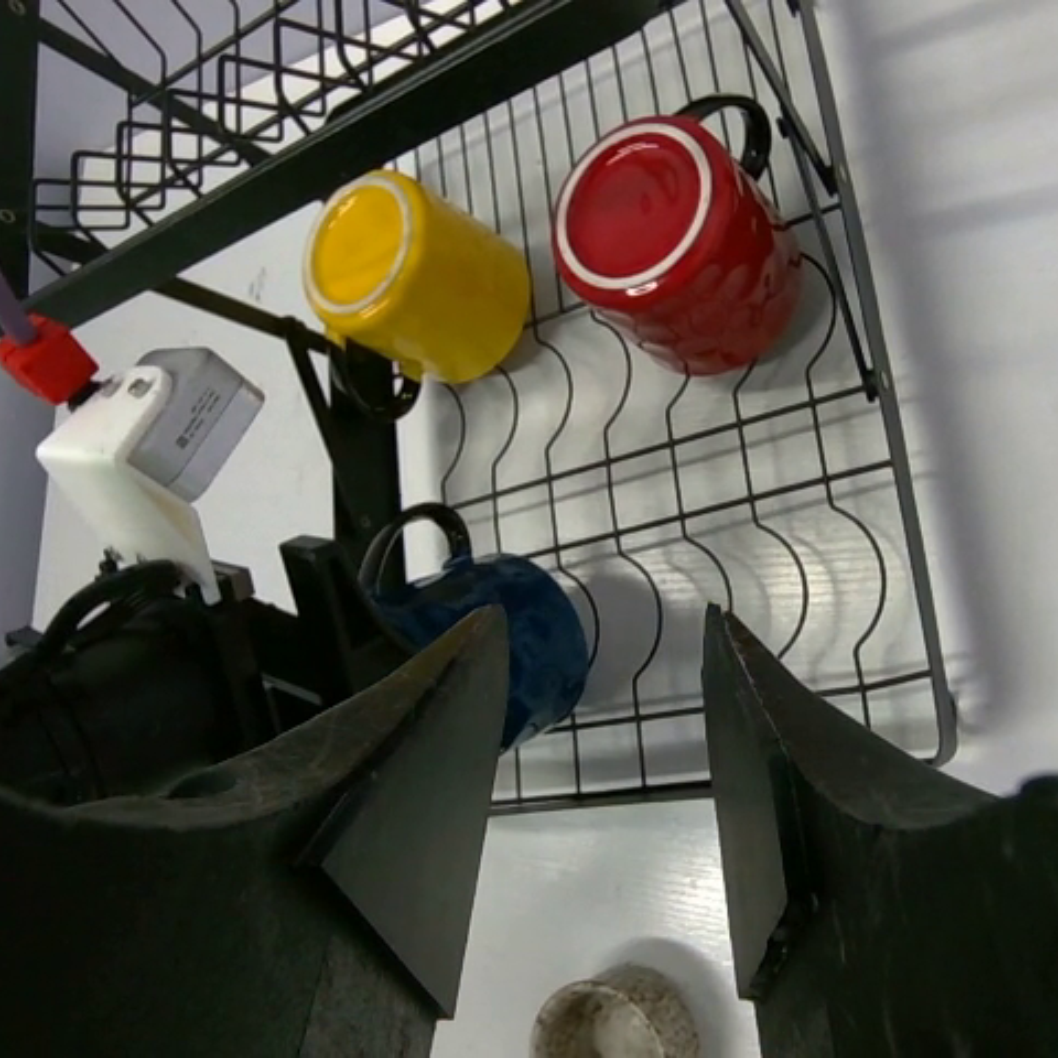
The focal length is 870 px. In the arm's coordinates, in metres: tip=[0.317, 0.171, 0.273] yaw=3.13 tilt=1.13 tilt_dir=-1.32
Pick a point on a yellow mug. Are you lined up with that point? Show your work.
Yellow mug: pixel (411, 276)
Spot straight below the gripper: (917, 664)
Gap right in the picture ≈ -0.199 m
Gap up in the picture ≈ 0.180 m
Picture right, in the arm's axes = (cos(yaw), sin(yaw)) = (cos(3.13), sin(3.13)) = (-1.000, 0.012)
Picture up, in the arm's axes = (-sin(yaw), cos(yaw)) = (-0.012, -1.000)
Move = gap right × picture right + gap up × picture up = -0.199 × (-1.000, 0.012) + 0.180 × (-0.012, -1.000) = (0.197, -0.182) m
New position = tip + move = (0.317, 0.171) + (0.197, -0.182) = (0.514, -0.011) m
Length of the move = √(0.197² + (-0.182)²) = 0.268 m
Lined up (within 0.02 m)? 0.268 ≥ 0.02, so no
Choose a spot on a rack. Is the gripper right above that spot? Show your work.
Rack: pixel (754, 490)
Spot straight below the gripper: (917, 664)
Gap right in the picture ≈ -0.071 m
Gap up in the picture ≈ 0.083 m
Picture right, in the arm's axes = (cos(yaw), sin(yaw)) = (cos(3.13), sin(3.13)) = (-1.000, 0.012)
Picture up, in the arm's axes = (-sin(yaw), cos(yaw)) = (-0.012, -1.000)
Move = gap right × picture right + gap up × picture up = -0.071 × (-1.000, 0.012) + 0.083 × (-0.012, -1.000) = (0.070, -0.084) m
New position = tip + move = (0.317, 0.171) + (0.070, -0.084) = (0.387, 0.087) m
Length of the move = √(0.070² + (-0.084)²) = 0.109 m
Lined up (within 0.02 m)? 0.109 ≥ 0.02, so no
